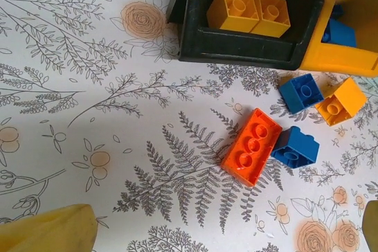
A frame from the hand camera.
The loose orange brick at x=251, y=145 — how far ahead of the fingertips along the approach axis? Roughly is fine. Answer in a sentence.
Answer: The approach depth from the fingertips to the loose orange brick at x=251, y=145 is about 13cm.
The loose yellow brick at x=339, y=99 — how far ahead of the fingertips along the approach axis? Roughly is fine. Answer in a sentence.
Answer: The approach depth from the fingertips to the loose yellow brick at x=339, y=99 is about 18cm.
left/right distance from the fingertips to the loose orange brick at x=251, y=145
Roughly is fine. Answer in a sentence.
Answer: The left-right offset of the loose orange brick at x=251, y=145 with respect to the end effector is 2cm to the right.
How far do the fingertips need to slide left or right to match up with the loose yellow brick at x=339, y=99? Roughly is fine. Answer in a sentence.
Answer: The lateral offset of the loose yellow brick at x=339, y=99 from the gripper fingertips is 11cm to the right.
